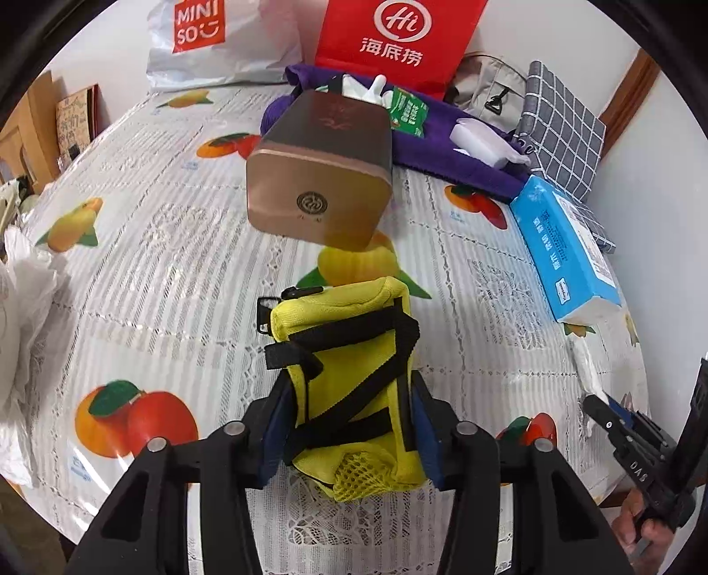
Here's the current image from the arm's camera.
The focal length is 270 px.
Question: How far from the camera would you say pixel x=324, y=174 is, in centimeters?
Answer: 12.9 cm, roughly.

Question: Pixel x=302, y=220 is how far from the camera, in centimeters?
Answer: Its depth is about 15.8 cm.

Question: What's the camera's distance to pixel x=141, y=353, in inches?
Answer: It's roughly 4.5 in from the lens.

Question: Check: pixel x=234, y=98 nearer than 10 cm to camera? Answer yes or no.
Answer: no

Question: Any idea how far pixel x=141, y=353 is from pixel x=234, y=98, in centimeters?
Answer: approx 33.5 cm

